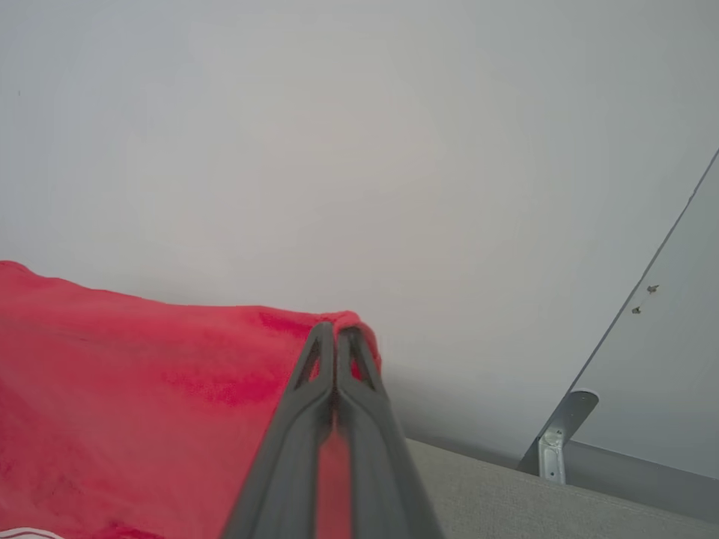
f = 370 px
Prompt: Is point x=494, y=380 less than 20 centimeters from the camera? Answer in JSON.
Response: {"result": false}

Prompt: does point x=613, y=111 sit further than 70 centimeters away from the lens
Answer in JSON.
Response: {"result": false}

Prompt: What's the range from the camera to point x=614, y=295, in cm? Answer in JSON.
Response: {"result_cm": 41.8}

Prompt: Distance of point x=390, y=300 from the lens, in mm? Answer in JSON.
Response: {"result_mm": 511}

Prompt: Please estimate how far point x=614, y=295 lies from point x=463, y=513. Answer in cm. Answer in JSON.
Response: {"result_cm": 28.2}

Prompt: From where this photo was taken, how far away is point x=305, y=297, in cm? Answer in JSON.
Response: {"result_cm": 54.1}

